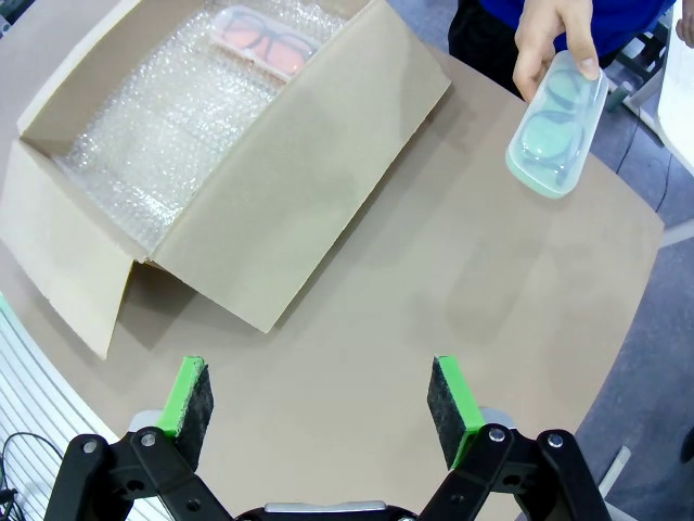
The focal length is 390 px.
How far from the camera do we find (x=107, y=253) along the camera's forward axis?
28.6 cm

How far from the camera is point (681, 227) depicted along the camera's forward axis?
66.2 cm

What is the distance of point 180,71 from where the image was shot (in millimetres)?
417

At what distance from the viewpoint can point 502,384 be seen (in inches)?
14.28

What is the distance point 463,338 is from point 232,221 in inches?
9.55

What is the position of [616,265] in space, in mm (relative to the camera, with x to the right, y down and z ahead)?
(314, -3, 384)

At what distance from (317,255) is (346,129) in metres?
0.120

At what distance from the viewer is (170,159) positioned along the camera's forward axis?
1.294ft

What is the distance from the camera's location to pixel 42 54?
0.458 meters

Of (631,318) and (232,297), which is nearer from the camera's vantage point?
(232,297)

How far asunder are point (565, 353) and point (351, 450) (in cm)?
24.5

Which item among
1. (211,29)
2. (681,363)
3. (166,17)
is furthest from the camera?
(681,363)

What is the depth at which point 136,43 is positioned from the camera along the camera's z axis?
1.242 ft

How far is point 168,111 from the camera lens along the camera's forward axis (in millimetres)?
407

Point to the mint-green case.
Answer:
[558,127]

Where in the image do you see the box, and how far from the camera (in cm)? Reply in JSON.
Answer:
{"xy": [283, 179], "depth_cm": 33.0}

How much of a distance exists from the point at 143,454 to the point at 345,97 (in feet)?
1.097

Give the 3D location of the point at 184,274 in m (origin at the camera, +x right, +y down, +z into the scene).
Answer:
(-0.134, 0.005, 0.305)

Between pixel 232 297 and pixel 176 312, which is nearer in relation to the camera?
pixel 232 297
